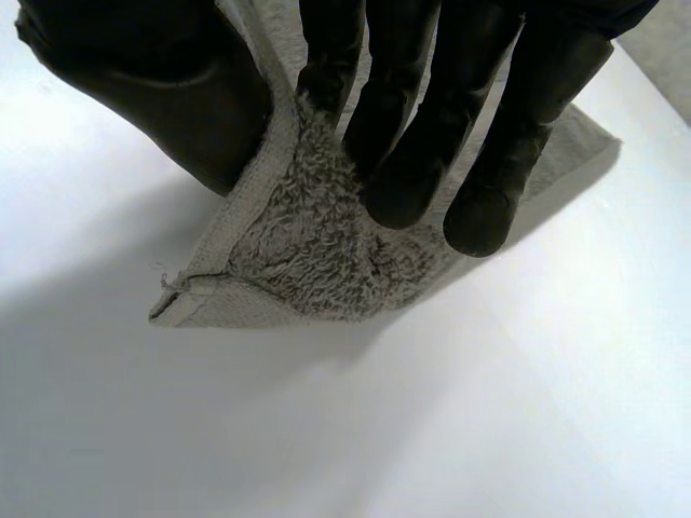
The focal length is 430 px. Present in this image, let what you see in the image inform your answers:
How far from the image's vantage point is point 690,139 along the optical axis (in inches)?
21.22

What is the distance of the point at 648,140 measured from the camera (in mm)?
506

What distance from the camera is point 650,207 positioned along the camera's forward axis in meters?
0.453

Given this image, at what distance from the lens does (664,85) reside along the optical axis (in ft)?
1.806

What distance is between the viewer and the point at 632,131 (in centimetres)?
50.0

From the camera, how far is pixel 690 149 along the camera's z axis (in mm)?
532

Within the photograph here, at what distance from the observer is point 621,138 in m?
0.486

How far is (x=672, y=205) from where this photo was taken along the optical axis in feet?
1.552
